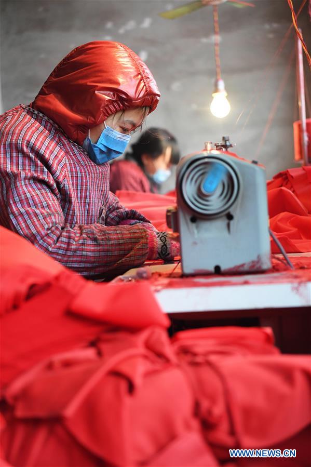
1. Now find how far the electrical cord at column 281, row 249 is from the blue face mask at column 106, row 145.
roughly 0.7 meters
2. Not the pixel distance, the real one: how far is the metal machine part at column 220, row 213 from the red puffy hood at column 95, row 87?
roughly 0.6 meters
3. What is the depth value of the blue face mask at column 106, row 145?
roughly 2.2 meters
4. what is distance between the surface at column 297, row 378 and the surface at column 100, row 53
roughly 1.1 meters
